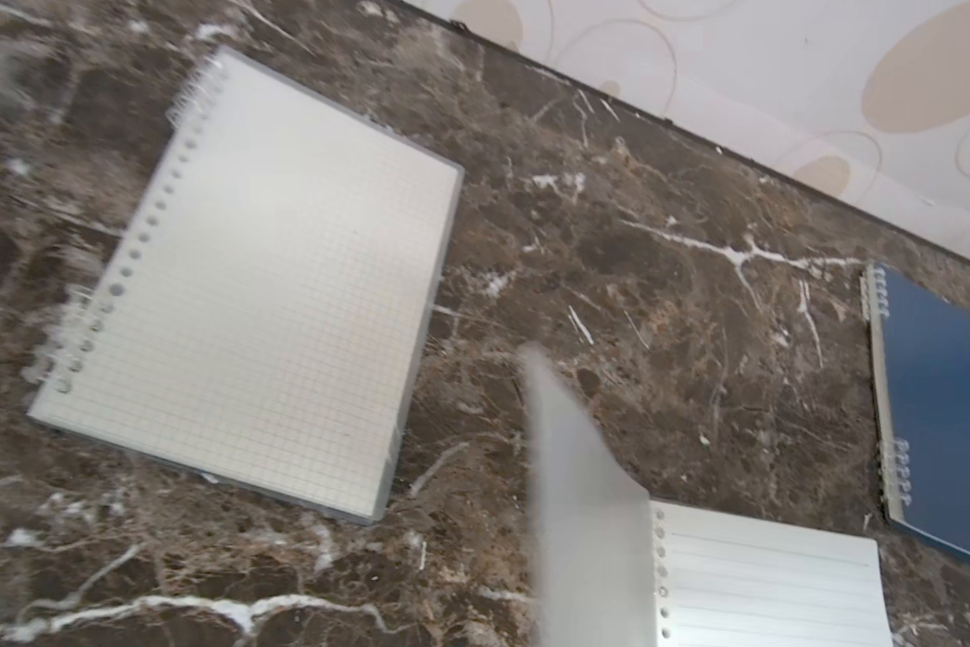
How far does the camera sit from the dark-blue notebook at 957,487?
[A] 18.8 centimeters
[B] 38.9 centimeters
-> B
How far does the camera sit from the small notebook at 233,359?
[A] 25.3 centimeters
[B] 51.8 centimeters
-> A
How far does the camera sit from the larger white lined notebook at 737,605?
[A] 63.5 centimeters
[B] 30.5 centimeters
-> B
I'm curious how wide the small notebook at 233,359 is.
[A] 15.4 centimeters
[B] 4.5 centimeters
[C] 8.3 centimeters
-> A
